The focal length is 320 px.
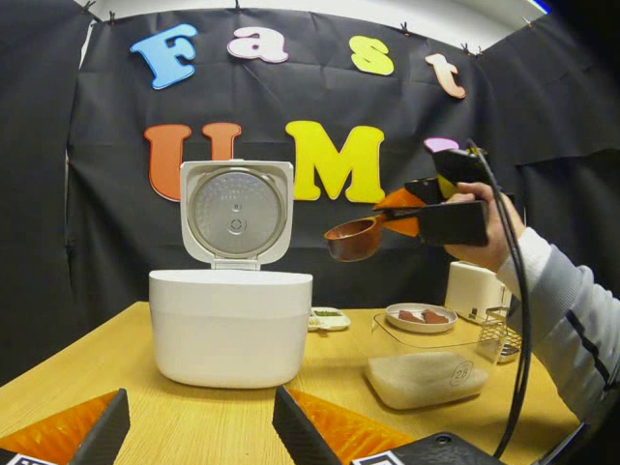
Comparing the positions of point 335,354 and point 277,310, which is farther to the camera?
point 335,354

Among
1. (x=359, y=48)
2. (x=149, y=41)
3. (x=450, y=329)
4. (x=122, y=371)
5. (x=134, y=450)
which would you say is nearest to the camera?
(x=134, y=450)

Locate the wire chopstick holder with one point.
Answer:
[500, 342]

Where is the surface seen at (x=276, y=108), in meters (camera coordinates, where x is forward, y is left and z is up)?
(0.925, 0.081, 0.452)

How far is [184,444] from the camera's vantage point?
22.3 centimetres

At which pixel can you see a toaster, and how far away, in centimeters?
(473, 289), 73.6 centimeters

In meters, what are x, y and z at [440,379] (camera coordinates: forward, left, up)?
(0.349, -0.194, -0.208)

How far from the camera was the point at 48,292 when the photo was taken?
0.639m

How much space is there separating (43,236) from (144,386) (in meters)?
0.652

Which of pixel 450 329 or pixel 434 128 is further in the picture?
pixel 434 128

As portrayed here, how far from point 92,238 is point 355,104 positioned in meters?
1.003

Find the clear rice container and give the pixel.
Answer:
(423, 376)

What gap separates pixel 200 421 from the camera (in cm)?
27.0

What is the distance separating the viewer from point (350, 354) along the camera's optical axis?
0.531m

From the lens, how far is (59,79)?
2.052 feet

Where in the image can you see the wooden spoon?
(357, 238)

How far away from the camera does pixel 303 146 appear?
37.19 inches

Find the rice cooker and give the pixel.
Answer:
(230, 328)

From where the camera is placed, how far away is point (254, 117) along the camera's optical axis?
91.3 cm

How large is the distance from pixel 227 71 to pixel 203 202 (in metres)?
0.639

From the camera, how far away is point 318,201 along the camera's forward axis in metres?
0.959

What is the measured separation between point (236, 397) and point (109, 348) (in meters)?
0.276
